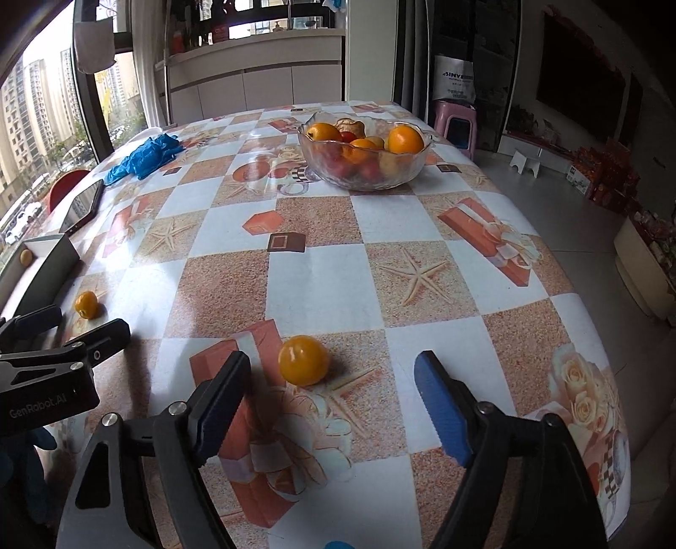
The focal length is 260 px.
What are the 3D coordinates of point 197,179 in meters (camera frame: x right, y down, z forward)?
(-0.155, -0.126, 0.252)

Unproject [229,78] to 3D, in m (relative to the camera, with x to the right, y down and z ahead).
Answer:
(-0.593, -1.216, 1.048)

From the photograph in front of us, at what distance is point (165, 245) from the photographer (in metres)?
0.18

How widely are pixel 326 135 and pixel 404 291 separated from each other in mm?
152

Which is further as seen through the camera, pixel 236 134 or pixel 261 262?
pixel 236 134

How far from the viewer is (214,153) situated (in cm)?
30.1

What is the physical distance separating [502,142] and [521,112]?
1.377 ft

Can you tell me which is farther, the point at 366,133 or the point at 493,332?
the point at 366,133

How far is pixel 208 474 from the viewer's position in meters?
0.08

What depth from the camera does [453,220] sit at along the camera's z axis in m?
0.19

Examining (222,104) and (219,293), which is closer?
(219,293)

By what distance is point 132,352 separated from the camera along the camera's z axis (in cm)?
11.9

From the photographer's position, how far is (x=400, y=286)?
15.1 centimetres

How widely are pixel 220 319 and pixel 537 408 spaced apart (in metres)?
0.18

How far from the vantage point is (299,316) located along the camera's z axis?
0.14 meters

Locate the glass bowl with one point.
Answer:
(366, 178)

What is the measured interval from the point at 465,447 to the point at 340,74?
1.67 meters

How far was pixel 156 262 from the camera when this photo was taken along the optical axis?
6.59 inches
